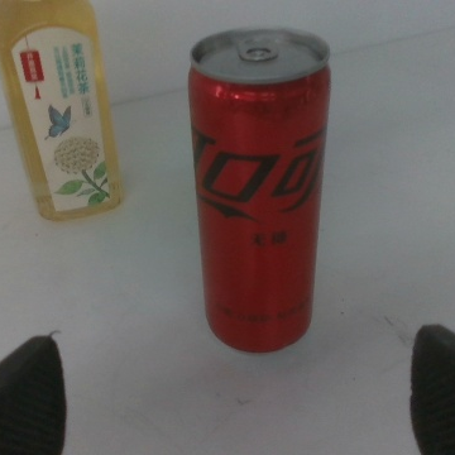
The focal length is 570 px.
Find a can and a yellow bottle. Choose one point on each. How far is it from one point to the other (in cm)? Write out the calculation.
Can: at (262, 190), depth ≈ 22.9 cm
Yellow bottle: at (58, 114), depth ≈ 34.8 cm
Offset in the image plane ≈ 12.6 cm
Depth offset = 34.8 - 22.9 = 11.9 cm
Straight-line distance = √(offset in the image plane² + depth offset²) = √(12.6² + 11.9²) = 17.3 cm
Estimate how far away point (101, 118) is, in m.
0.364
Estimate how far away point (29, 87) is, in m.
0.335
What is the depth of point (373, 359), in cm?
28.2
